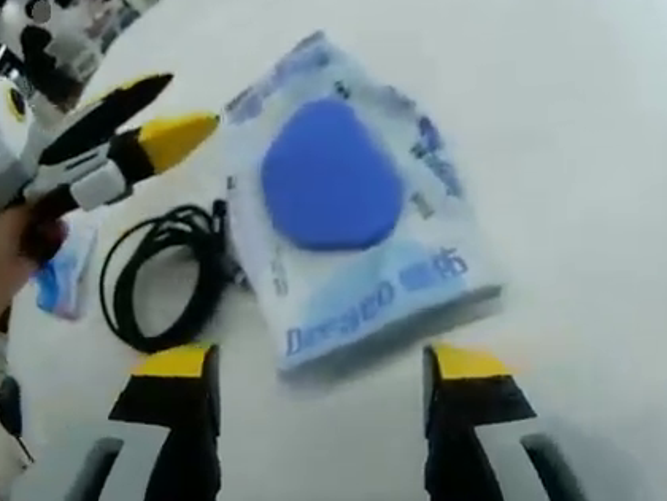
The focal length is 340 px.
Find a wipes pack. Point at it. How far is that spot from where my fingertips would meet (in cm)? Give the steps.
Where the fingertips would meet: pixel (345, 339), depth ~ 12.8 cm
Wipes pack: pixel (327, 299), depth ~ 15.2 cm
Ahead = object depth - fingertip depth = 15.2 - 12.8 = 2.4 cm
Right of the fingertips ~ -0.7 cm
Down from the fingertips ~ -1.0 cm
Distance = sqrt(ahead**2 + right**2 + down**2) = sqrt(2.4**2 + (-0.7)**2 + (-1.0)**2) = 2.7 cm
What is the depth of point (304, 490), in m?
0.119
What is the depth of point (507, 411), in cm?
6.6
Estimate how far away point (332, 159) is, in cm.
19.0
